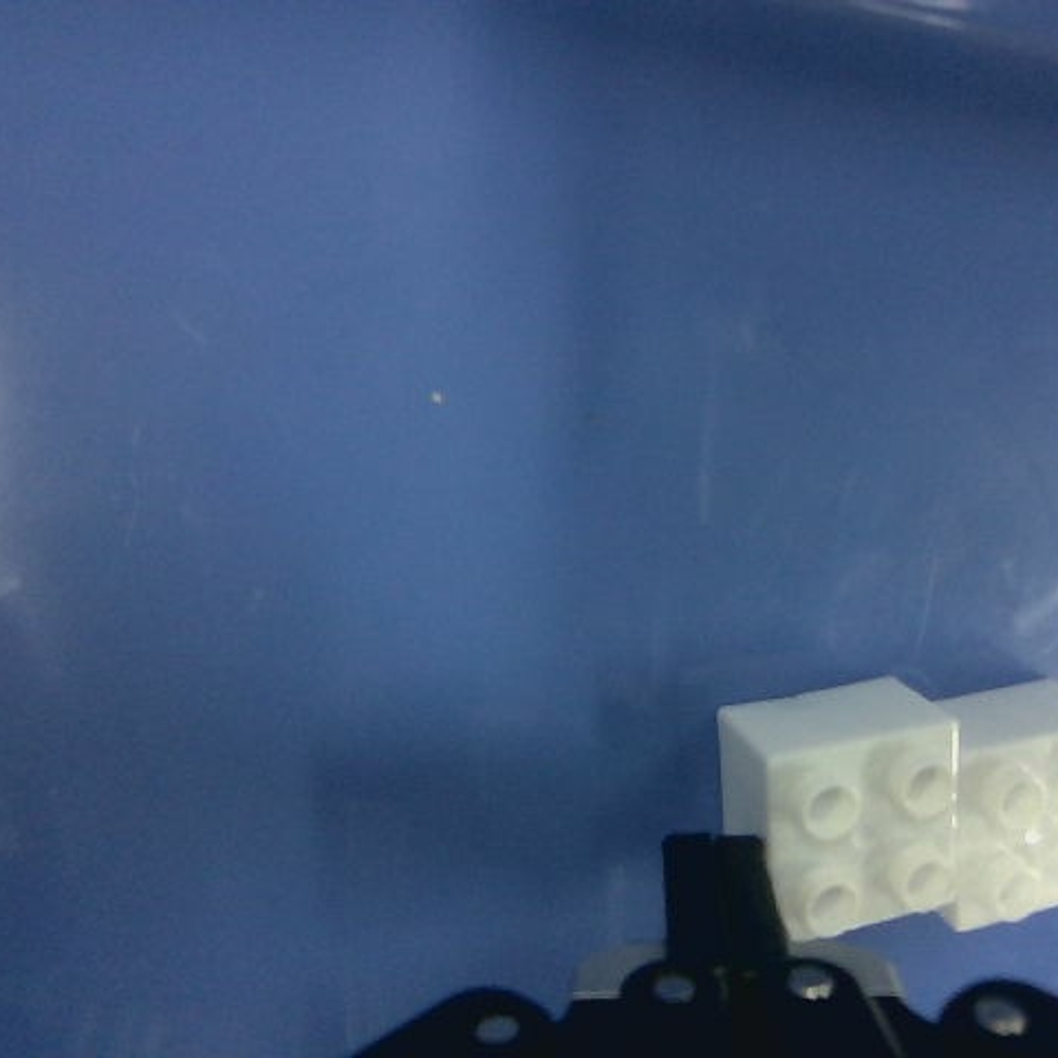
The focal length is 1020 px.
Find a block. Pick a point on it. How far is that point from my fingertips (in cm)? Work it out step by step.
Where the fingertips would meet: pixel (711, 899), depth ≈ 16.0 cm
Block: pixel (838, 776), depth ≈ 14.9 cm
Forward = object depth − fingertip depth = 14.9 − 16.0 = -1.1 cm
Right of the fingertips ≈ 1.8 cm
Down from the fingertips ≈ -2.2 cm
Total distance = √(forward² + right² + down²) = √((-1.1)² + 1.8² + (-2.2)²) = 3.0 cm
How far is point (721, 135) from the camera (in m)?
0.144
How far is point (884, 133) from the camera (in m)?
0.151
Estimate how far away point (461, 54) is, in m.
0.132
